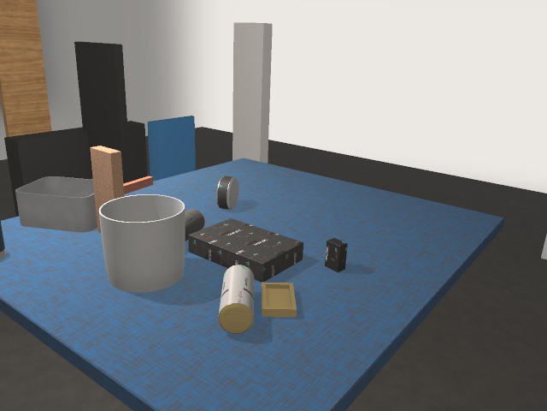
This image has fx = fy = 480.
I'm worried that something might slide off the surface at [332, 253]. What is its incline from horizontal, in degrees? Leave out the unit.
90
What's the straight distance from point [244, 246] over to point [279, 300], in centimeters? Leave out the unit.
16
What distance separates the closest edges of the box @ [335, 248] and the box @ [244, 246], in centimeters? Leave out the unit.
5
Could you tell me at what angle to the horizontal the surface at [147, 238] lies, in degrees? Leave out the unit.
89
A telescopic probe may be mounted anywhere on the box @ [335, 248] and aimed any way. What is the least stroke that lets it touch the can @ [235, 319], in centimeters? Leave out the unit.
18
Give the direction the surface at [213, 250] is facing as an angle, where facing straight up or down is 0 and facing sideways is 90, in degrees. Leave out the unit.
89
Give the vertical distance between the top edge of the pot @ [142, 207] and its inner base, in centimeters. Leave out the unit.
13
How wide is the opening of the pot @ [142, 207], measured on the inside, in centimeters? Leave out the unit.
14
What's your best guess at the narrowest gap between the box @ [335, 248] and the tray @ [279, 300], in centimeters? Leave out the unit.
12
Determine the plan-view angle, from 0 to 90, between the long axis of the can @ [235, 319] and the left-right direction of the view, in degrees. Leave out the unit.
88
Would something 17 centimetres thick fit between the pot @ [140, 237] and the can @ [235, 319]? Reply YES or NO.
NO
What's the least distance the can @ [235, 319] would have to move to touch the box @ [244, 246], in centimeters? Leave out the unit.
4
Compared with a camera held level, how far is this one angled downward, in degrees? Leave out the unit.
19
